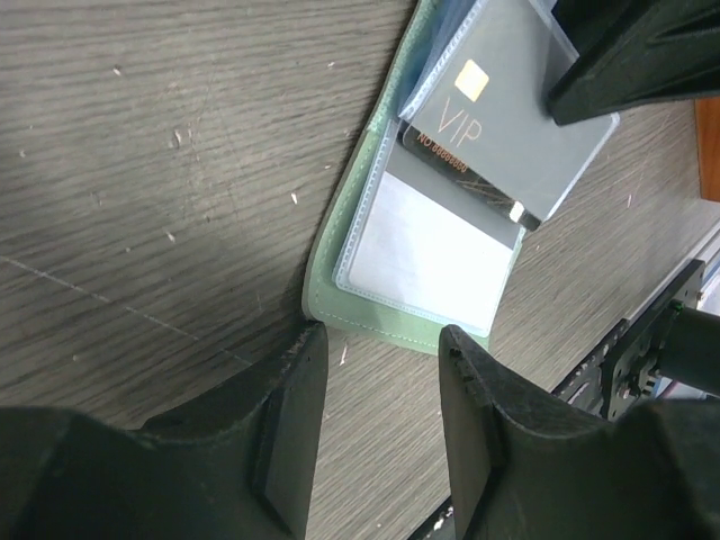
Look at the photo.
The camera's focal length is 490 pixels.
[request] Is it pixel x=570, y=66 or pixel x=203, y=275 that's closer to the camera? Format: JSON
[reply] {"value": "pixel x=203, y=275"}
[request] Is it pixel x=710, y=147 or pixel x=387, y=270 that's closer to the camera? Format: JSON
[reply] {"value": "pixel x=387, y=270"}
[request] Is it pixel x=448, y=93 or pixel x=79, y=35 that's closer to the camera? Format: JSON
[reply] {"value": "pixel x=79, y=35"}
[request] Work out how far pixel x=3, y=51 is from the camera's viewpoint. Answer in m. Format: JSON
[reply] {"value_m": 0.087}
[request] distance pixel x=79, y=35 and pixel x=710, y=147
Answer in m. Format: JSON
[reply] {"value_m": 0.421}
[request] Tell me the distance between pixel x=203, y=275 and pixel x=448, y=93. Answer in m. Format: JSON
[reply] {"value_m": 0.086}
